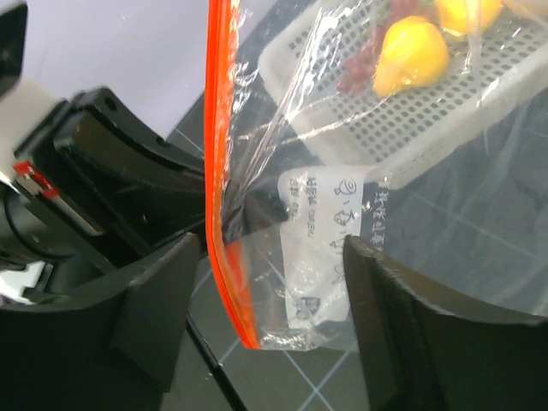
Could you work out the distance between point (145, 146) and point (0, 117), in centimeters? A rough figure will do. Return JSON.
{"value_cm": 6}
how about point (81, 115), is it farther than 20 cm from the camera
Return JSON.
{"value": false}
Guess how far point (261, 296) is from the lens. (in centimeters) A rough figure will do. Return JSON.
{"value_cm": 22}
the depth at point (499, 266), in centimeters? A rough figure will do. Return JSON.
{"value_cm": 28}
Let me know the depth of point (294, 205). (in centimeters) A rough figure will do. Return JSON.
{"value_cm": 20}
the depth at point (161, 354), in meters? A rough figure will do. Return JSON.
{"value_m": 0.10}
